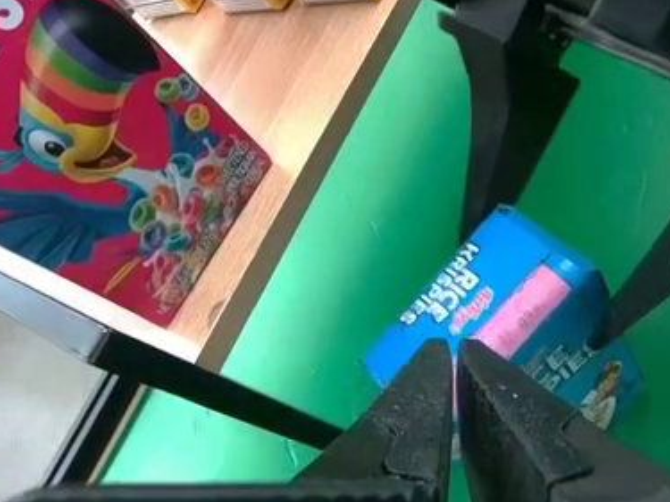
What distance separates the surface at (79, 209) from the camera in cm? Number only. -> 17.5
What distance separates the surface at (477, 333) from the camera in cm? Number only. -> 16.6
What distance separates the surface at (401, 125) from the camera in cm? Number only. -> 40.8
